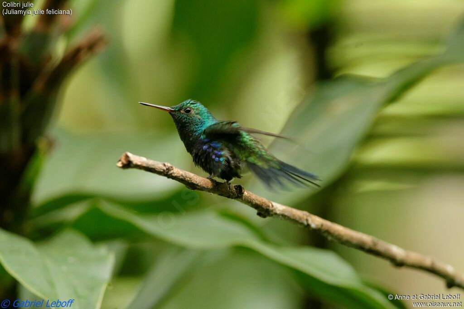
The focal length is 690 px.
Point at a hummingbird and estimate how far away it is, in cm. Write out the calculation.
Location: (229, 147)
Endpoints: (138, 102), (318, 185)
Size in pixels = √((318 - 138)² + (185 - 102)²) = 198 px
Real size ≈ 7.8 cm
Depth = focal length × real size / size in pixels = 690 × 7.8 / 198 = 27.2 cm
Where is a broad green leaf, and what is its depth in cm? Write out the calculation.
Location: (241, 234)
Endpoints: (102, 202), (392, 306)
Size in pixels = √((392 - 102)² + (306 - 202)²) = 308 px
Real size ≈ 16.1 cm
Depth = focal length × real size / size in pixels = 690 × 16.1 / 308 = 36.1 cm
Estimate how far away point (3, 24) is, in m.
0.368
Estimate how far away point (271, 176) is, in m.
0.251
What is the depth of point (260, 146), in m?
0.283
